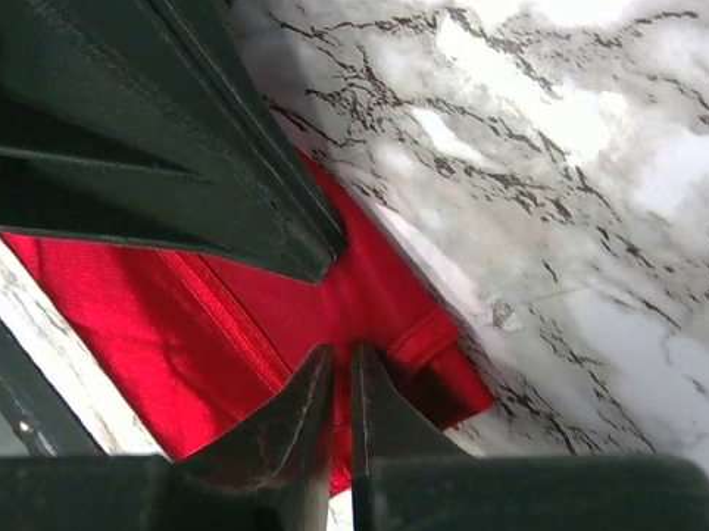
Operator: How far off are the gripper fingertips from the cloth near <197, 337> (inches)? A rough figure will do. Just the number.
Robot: 3
